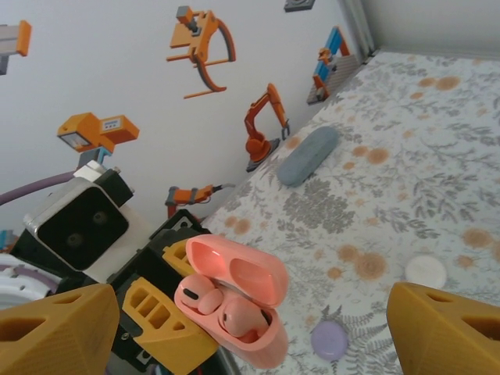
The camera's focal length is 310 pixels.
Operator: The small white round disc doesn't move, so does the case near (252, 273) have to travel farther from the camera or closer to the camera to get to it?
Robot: farther
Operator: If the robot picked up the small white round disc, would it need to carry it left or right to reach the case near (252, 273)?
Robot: left
